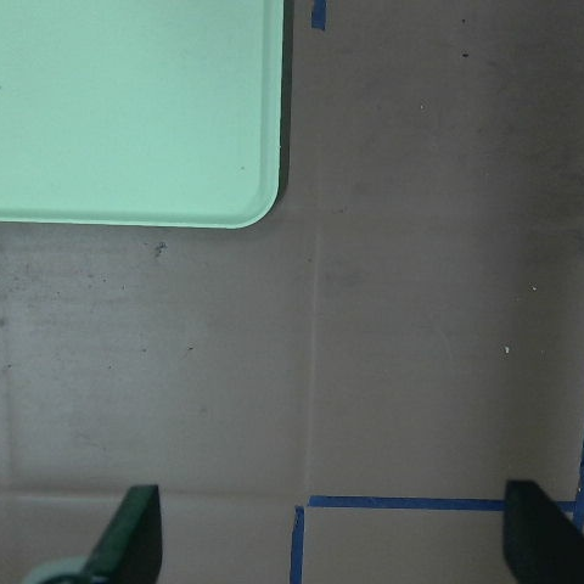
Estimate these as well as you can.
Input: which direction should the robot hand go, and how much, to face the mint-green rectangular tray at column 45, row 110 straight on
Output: Left by 19.0 centimetres; up by 16.2 centimetres.
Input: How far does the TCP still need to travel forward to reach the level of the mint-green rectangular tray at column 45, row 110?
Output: 27.4 centimetres.
